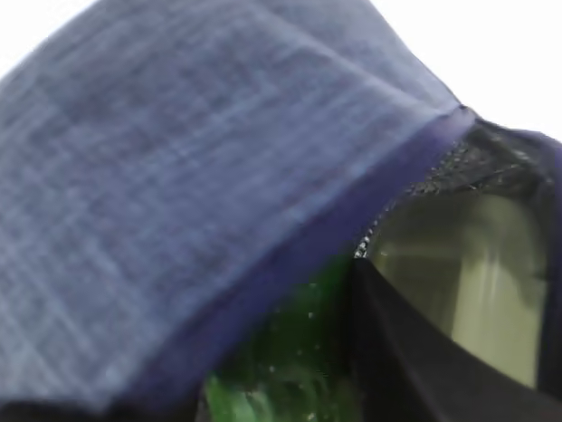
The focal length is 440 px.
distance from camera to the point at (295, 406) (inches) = 4.0
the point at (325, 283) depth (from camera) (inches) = 4.1
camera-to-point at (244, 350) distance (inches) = 3.9
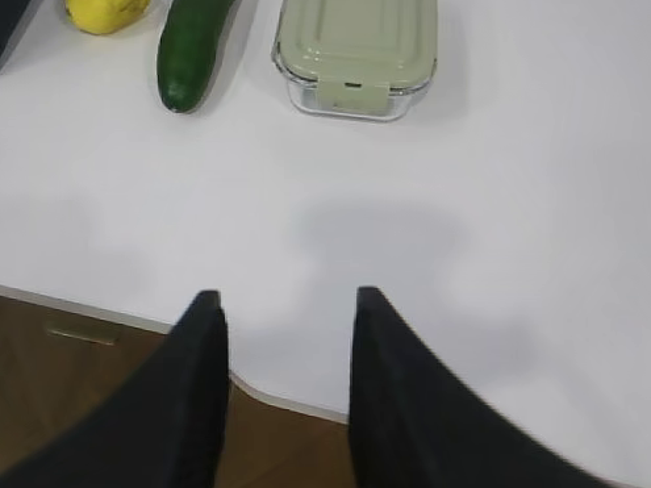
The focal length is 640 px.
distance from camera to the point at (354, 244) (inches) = 15.4
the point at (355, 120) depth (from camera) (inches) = 17.3
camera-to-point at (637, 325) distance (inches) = 14.8
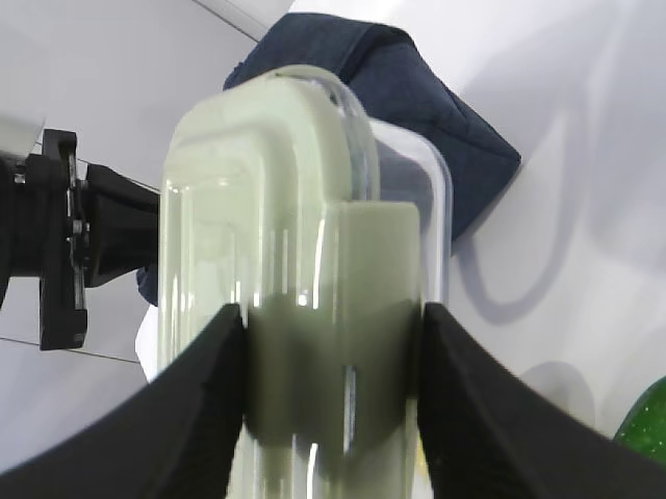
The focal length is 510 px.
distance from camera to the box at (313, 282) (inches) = 3.8
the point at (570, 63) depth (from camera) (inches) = 14.3
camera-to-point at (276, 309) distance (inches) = 3.9
